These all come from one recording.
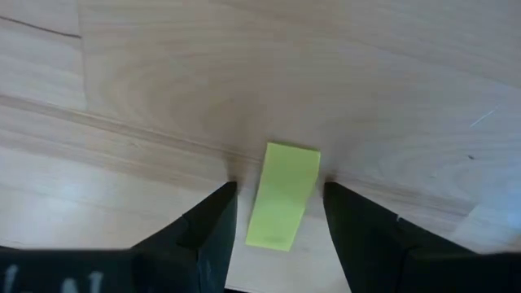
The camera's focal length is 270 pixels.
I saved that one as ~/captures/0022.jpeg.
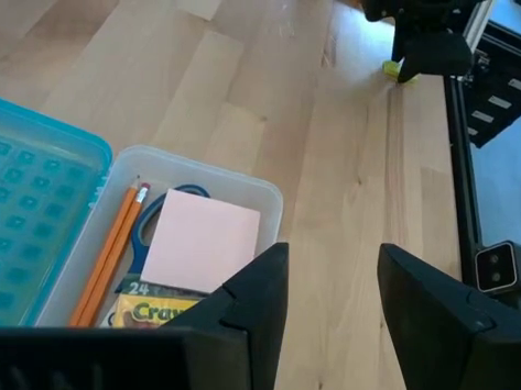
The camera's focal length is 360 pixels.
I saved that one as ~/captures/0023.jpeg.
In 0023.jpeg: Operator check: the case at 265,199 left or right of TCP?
Left.
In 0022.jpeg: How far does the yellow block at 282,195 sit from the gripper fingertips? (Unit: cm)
Roughly 0.4 centimeters.
